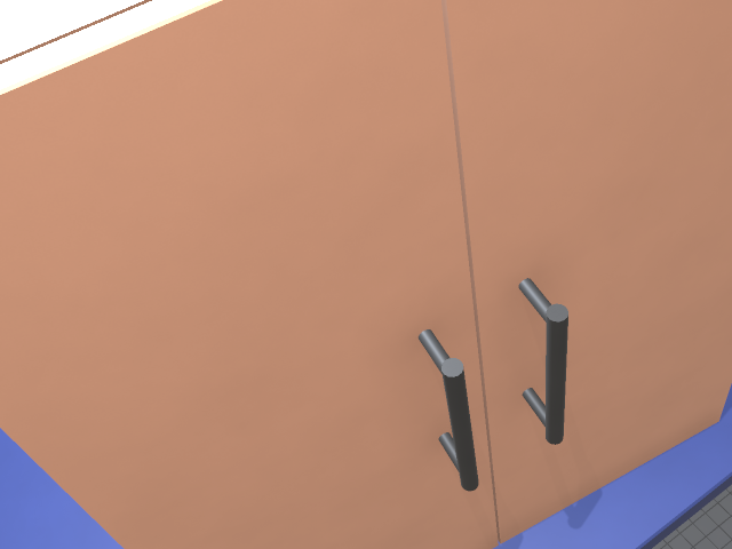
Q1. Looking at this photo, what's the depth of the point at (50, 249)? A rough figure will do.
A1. 32 centimetres

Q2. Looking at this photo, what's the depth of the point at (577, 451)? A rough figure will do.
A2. 67 centimetres

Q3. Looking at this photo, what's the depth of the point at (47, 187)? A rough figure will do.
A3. 30 centimetres

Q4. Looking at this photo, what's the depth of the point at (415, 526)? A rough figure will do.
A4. 63 centimetres

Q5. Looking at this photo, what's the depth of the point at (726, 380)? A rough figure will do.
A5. 71 centimetres

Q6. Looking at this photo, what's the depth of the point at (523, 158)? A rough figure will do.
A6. 40 centimetres

